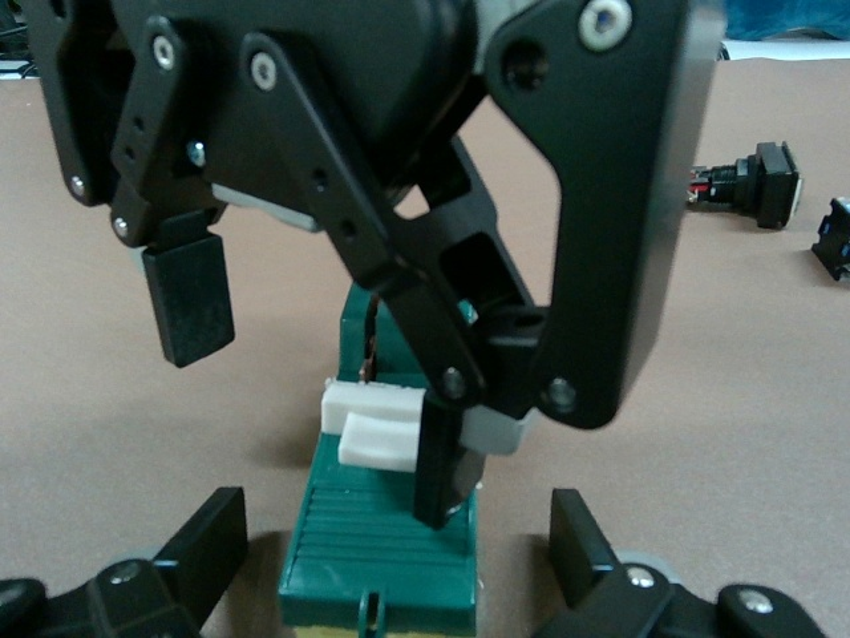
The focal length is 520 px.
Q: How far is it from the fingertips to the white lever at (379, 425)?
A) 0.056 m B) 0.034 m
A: A
